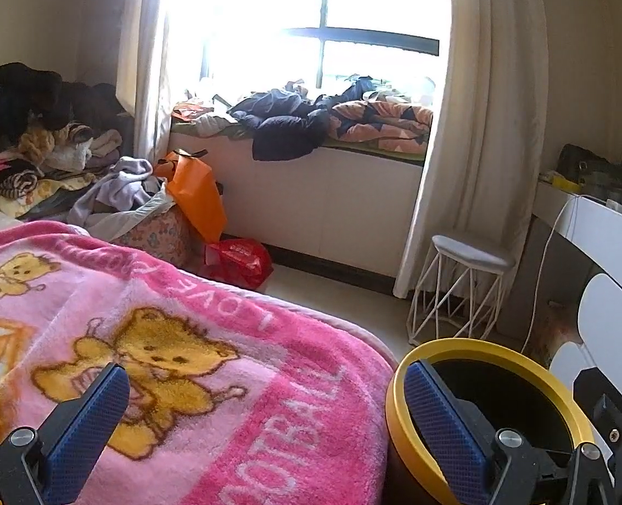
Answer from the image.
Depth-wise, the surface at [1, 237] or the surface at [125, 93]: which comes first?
The surface at [1, 237]

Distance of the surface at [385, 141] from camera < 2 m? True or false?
True

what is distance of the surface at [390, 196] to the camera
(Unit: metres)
1.50 m

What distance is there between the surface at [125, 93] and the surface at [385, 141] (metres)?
1.42 m

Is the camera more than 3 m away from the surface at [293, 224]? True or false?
False

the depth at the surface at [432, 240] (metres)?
1.30 m

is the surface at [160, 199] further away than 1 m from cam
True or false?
True

